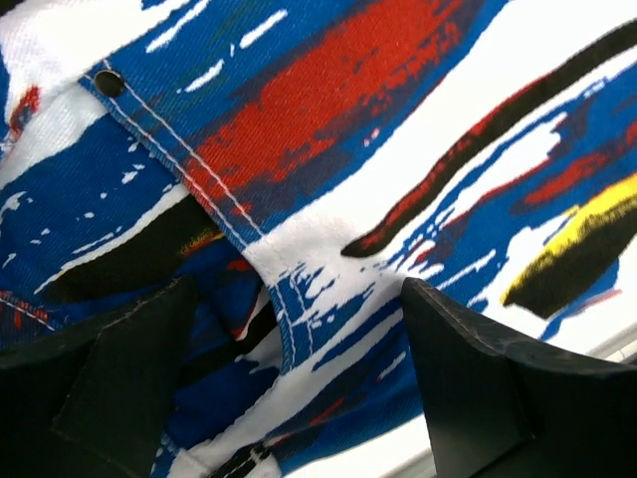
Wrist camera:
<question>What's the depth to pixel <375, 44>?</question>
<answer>About 12.5 centimetres.</answer>
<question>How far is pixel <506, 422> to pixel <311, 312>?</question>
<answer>About 8.6 centimetres.</answer>
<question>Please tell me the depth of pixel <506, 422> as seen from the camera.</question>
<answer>About 7.0 centimetres.</answer>
